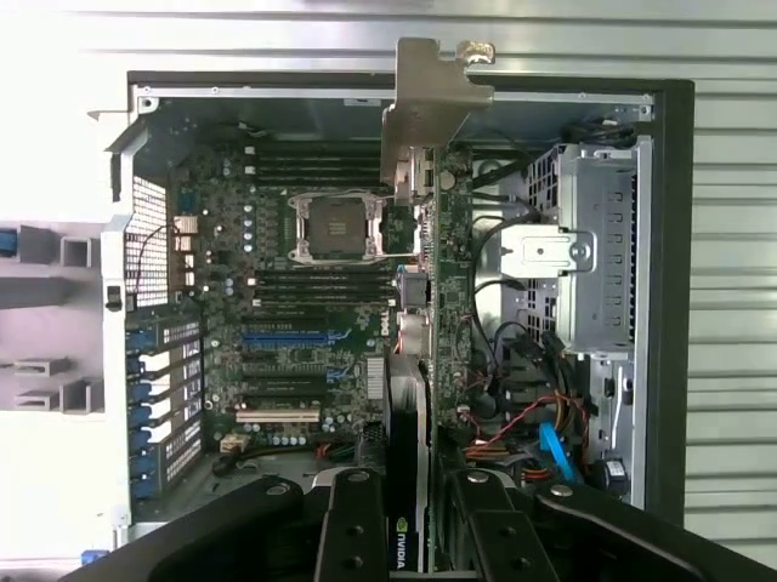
- The CPU socket less wide than 20 cm? (Y/N)
= Y.
- From this vantage point, how far off is the CPU socket (cm)? Just the number.
= 50.4
